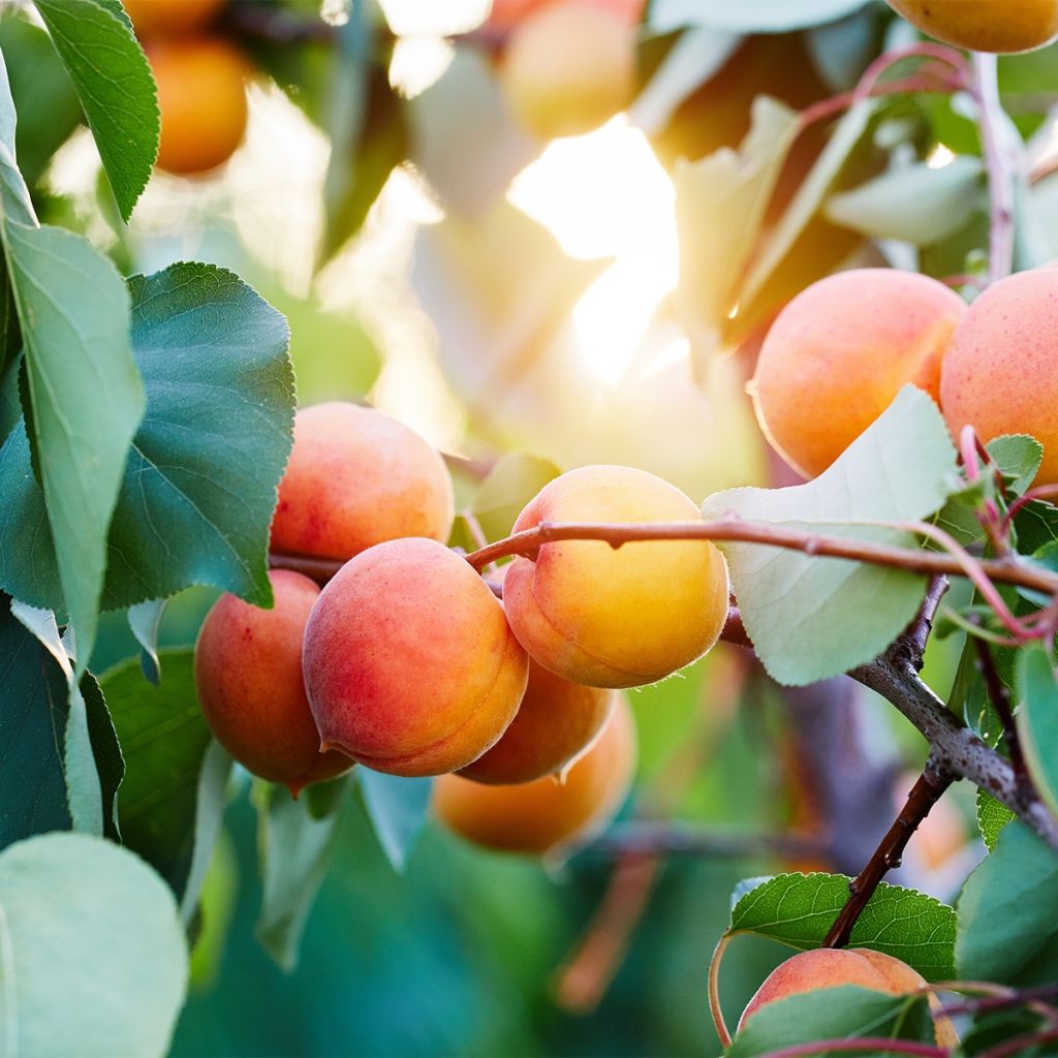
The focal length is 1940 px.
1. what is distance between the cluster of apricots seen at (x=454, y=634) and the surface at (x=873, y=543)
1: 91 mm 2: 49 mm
1
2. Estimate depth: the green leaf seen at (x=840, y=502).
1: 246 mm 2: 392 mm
2
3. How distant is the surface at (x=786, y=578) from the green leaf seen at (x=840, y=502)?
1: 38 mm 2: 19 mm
2
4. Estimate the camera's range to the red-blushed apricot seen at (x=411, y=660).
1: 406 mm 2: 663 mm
1
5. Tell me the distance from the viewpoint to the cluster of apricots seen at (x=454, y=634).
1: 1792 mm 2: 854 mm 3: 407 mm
3
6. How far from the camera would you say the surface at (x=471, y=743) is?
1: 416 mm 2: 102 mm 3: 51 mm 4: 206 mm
1
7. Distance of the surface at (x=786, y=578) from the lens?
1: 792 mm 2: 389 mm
2
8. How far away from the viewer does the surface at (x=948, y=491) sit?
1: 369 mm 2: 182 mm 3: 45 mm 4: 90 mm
1
